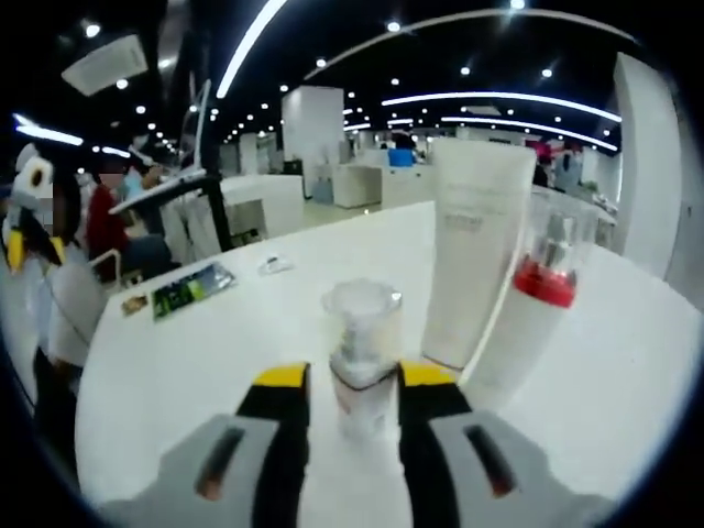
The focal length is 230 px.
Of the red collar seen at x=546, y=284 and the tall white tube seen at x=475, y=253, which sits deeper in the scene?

the tall white tube

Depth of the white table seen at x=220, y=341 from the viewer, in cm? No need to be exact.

about 22 cm

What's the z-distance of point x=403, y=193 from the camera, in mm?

about 2682 mm

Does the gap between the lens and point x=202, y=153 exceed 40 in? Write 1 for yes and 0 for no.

0

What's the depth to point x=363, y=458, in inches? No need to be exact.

about 5 in

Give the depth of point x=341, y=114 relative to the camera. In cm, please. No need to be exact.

about 412 cm

